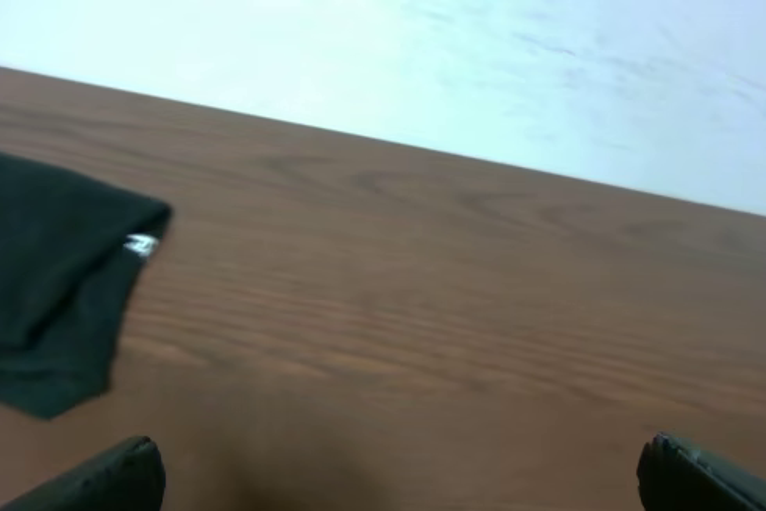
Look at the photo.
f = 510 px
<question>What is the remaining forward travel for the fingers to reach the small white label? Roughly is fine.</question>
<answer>25 centimetres.</answer>
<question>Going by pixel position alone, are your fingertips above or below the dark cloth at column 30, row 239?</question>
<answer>Below.</answer>
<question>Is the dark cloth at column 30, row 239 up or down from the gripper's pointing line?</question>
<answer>Down.</answer>
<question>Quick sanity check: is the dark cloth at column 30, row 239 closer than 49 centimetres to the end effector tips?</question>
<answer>Yes.</answer>
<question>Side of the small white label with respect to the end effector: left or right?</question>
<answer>Left.</answer>
